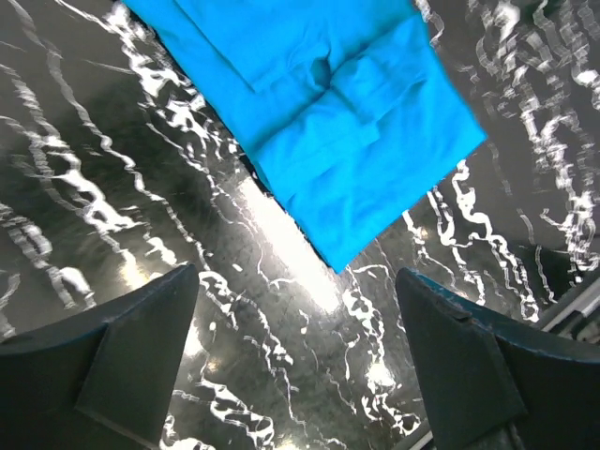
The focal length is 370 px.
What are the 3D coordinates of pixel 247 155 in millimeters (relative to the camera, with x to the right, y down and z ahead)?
(-47, -64, 321)

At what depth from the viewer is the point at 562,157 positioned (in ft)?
1.45

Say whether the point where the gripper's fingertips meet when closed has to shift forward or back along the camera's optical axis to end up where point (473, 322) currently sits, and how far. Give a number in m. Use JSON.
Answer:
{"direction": "back", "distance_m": 0.060}

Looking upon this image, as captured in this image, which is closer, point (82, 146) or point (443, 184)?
point (82, 146)

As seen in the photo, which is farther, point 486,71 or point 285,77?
point 486,71

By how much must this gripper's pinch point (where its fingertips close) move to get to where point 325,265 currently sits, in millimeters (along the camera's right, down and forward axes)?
(26, 18, 217)

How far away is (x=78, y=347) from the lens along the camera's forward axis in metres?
0.07

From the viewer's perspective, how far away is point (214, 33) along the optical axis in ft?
0.96

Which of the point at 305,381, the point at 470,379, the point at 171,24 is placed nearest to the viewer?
the point at 470,379

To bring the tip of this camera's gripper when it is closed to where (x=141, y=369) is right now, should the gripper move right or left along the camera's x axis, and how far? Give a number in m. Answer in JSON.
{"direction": "left", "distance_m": 0.041}

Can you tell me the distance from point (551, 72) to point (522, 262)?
0.23 metres

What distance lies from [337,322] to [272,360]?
75 mm

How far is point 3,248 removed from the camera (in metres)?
0.28

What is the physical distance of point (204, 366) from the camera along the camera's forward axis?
34.2 cm

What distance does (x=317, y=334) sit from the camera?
1.226 feet

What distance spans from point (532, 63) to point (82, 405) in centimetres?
50.7

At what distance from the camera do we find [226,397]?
35.3 centimetres

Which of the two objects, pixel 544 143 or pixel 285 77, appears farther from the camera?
pixel 544 143

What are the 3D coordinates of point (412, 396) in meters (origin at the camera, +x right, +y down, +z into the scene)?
(0.130, 0.196, 0.424)

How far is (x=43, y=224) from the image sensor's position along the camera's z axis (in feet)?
0.94

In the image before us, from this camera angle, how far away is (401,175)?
0.35 meters

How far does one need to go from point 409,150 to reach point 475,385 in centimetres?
29.9

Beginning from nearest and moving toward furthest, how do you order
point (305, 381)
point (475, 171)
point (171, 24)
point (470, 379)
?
point (470, 379) → point (171, 24) → point (305, 381) → point (475, 171)

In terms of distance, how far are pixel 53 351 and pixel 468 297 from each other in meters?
0.44

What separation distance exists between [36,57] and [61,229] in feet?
0.42

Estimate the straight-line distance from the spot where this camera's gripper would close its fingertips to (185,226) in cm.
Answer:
19.8

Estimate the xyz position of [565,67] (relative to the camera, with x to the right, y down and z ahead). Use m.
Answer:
(0.311, -0.189, 0.425)
